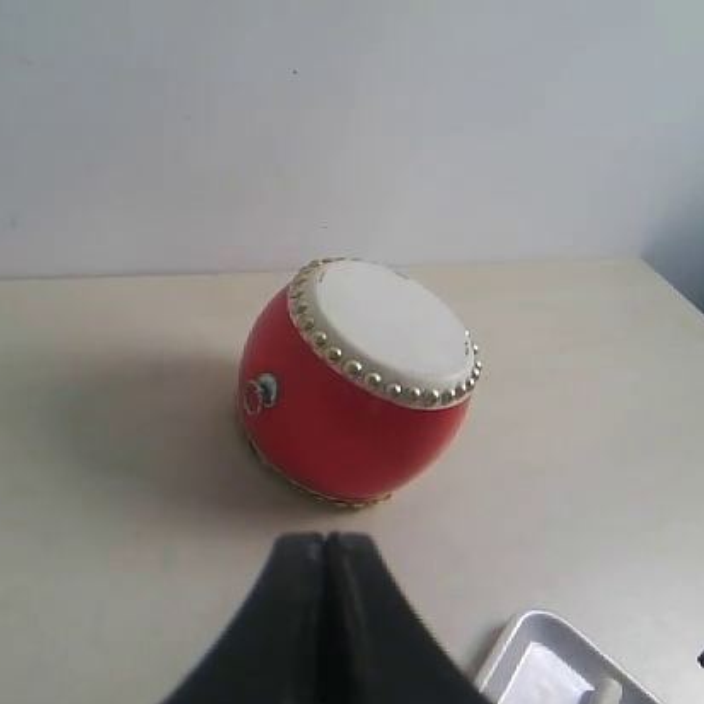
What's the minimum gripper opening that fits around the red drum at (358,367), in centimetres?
13.0cm

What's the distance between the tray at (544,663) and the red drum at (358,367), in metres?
0.206m

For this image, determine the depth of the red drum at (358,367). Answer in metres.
0.442m

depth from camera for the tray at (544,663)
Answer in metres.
0.485m

